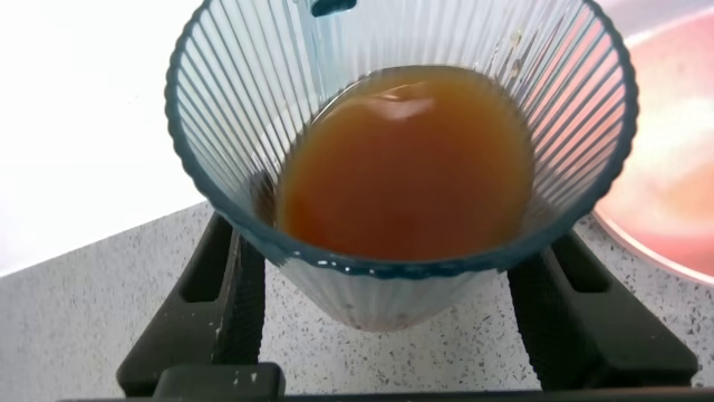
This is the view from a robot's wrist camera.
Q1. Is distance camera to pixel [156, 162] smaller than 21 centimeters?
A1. No

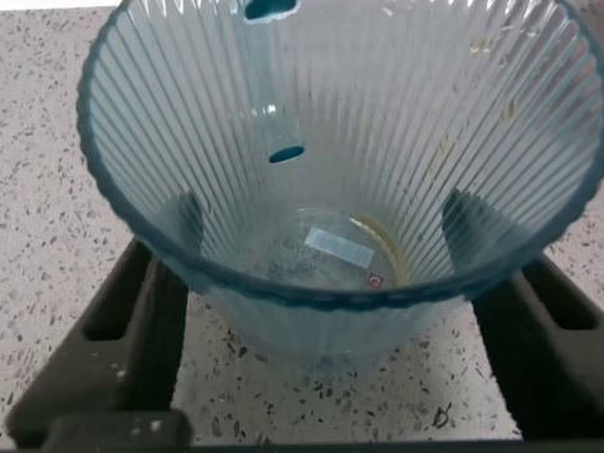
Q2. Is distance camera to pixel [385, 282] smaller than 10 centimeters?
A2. No

